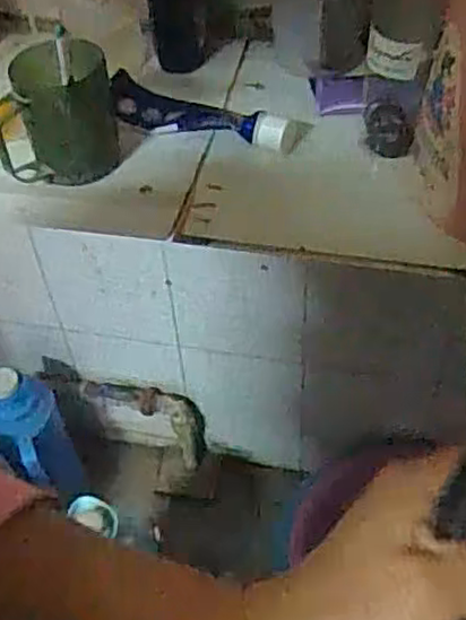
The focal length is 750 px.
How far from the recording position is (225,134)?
617mm

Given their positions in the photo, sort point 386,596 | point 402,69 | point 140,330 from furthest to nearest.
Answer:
point 140,330 → point 402,69 → point 386,596

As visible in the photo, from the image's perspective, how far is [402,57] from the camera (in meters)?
0.532

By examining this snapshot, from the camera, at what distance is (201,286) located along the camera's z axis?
1.064 m

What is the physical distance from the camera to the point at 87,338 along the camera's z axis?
1.193 meters

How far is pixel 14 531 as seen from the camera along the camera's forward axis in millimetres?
272

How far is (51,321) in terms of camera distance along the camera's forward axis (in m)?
1.169

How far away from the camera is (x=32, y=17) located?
29.40 inches

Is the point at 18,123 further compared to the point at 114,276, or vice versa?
the point at 114,276

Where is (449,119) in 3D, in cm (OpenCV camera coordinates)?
(14.4, -12.7, 49.4)

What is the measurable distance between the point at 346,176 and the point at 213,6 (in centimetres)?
28.5

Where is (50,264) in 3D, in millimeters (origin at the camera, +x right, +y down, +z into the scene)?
(-261, -65, 1062)

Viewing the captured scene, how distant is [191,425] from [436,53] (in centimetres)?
88.8

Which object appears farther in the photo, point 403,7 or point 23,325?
point 23,325

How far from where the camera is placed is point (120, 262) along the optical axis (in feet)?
3.434

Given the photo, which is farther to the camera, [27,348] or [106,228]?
[27,348]

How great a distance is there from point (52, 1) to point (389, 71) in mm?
359

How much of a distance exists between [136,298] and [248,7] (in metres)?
0.507

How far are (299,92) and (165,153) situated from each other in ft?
0.440

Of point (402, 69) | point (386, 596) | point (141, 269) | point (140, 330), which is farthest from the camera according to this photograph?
point (140, 330)

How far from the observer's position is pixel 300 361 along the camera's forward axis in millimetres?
1142

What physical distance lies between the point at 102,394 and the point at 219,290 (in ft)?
1.111

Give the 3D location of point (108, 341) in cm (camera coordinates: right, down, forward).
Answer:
(-19.8, 4.9, 119.3)
